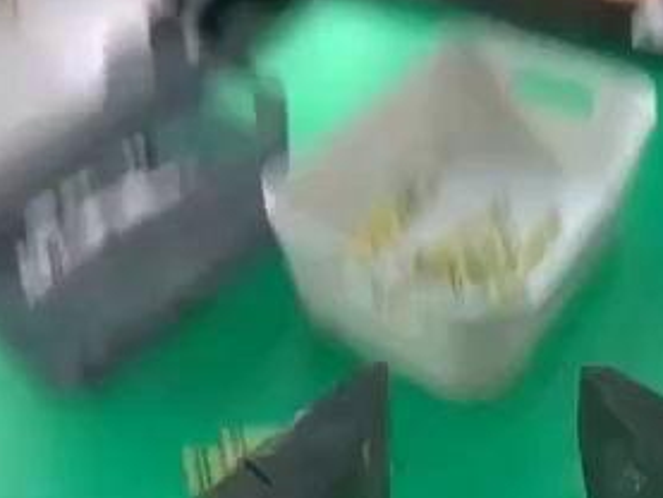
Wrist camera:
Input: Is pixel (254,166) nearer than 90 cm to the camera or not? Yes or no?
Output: Yes.
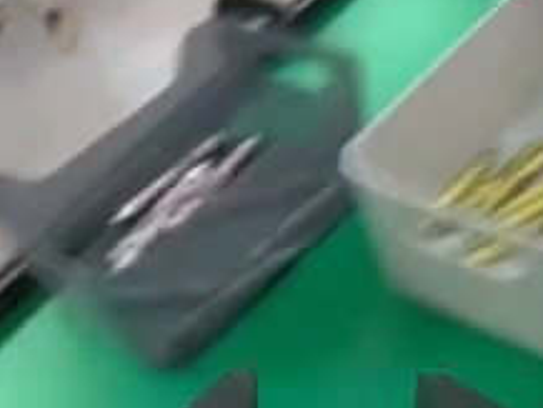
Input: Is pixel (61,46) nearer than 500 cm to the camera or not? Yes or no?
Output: Yes.
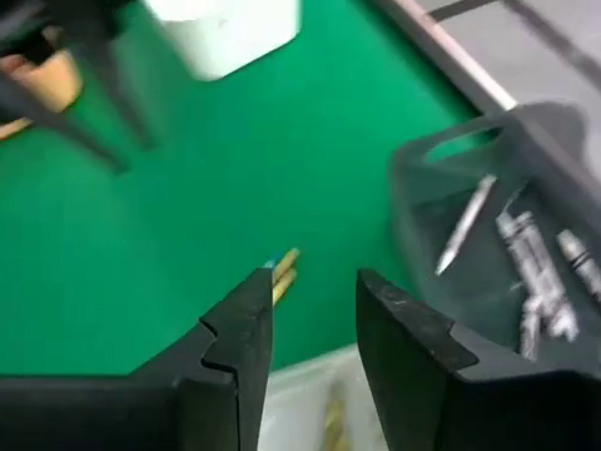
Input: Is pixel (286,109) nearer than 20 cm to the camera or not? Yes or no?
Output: No.
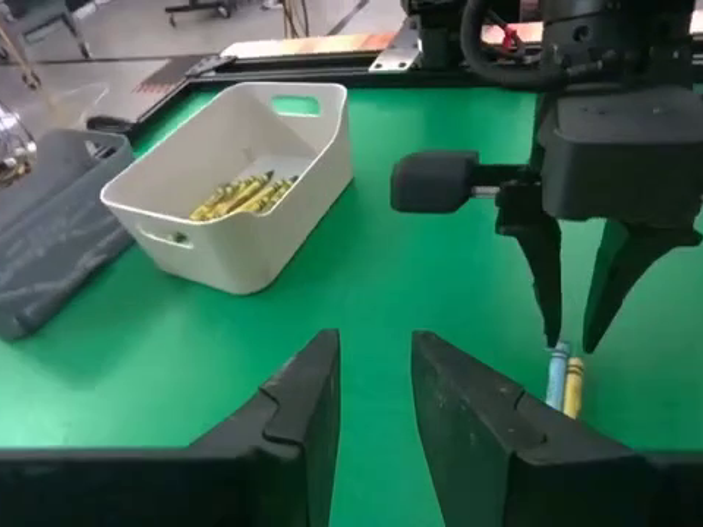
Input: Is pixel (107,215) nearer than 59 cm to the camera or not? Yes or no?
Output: Yes.
